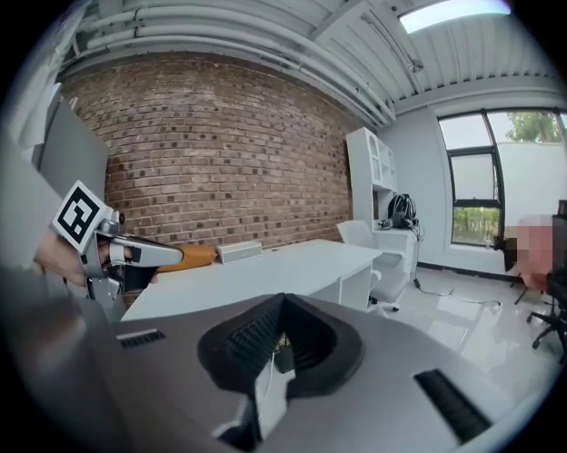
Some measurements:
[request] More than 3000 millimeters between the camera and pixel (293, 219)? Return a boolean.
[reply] false
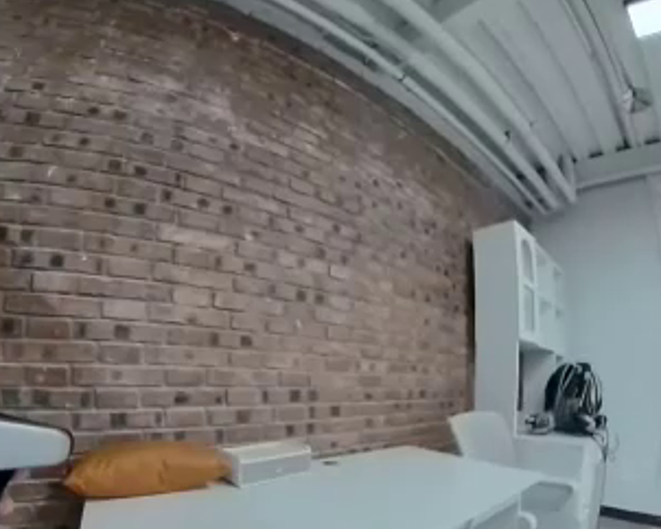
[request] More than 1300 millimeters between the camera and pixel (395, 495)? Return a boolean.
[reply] false
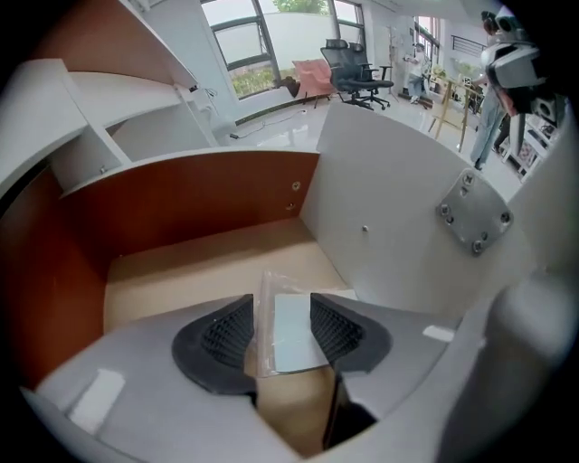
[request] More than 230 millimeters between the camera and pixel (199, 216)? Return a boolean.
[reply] false
